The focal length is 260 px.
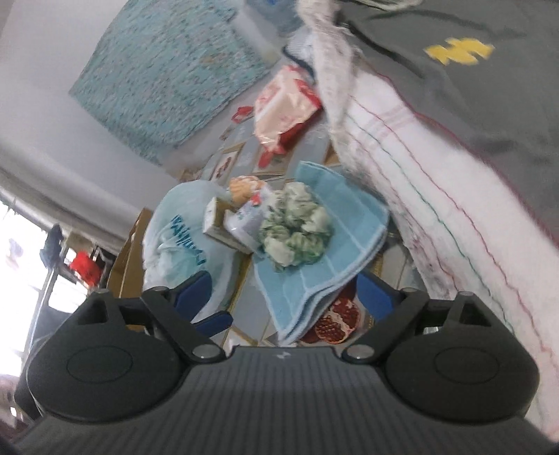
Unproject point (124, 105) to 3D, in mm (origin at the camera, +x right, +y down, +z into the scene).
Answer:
(-1220, -882, 1577)

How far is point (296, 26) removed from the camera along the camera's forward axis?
1.267 meters

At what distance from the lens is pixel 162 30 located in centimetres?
128.1

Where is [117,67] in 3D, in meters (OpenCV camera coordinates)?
(-1.219, -1.134, 1.375)

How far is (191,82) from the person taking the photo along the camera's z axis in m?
1.578

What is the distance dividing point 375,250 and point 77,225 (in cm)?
210.5

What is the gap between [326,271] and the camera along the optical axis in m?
0.210

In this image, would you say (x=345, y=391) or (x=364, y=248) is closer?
(x=345, y=391)

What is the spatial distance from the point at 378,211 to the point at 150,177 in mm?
2190

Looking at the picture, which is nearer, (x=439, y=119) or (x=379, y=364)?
(x=379, y=364)

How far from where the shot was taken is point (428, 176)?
13.9 centimetres

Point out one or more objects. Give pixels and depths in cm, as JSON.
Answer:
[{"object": "towel", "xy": [335, 259], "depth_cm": 21.0}]

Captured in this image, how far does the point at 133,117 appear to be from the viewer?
1654 millimetres

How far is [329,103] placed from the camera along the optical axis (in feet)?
0.803

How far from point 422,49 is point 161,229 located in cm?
42.0

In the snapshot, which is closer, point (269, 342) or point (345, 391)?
point (345, 391)

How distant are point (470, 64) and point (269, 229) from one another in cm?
25.3

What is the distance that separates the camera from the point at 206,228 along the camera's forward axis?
307mm
